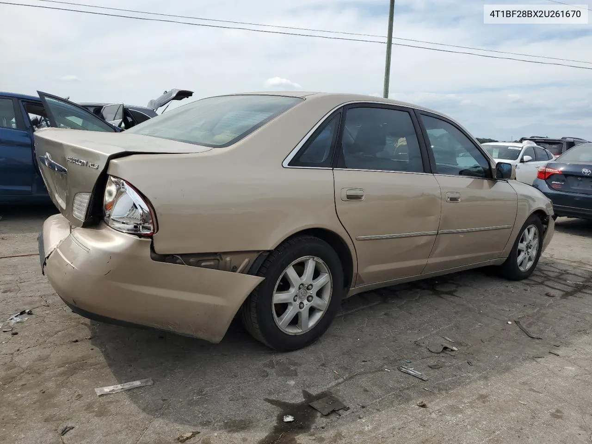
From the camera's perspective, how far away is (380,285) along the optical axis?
11.3 feet

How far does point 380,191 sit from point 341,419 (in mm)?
1474

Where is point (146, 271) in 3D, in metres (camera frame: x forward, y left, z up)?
(2.24, 0.70, -0.23)

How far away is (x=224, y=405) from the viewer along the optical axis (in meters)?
2.33

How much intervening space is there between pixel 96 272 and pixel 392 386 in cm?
163

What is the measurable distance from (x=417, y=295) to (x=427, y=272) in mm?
416

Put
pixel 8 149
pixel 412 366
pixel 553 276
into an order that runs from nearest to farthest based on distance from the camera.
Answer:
pixel 412 366, pixel 553 276, pixel 8 149

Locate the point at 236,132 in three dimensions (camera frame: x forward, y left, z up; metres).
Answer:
(2.75, 0.34, 0.52)

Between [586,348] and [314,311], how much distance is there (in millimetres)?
1893

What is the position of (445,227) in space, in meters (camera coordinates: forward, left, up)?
(3.67, -1.14, -0.04)

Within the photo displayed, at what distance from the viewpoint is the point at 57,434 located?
2.05 m

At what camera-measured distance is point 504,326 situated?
3.56 m

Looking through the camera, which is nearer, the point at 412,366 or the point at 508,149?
the point at 412,366

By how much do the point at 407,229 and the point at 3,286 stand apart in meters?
3.12

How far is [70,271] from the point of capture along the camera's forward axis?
2.29 meters

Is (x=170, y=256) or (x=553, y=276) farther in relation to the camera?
(x=553, y=276)

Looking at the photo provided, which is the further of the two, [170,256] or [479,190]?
[479,190]

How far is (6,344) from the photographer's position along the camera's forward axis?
2.81 meters

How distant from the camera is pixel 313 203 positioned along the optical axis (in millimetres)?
2766

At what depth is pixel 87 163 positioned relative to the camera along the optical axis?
235 cm

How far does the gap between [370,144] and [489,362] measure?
5.17 ft

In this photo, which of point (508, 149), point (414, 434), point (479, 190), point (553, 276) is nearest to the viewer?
point (414, 434)

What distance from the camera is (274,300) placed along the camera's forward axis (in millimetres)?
2701
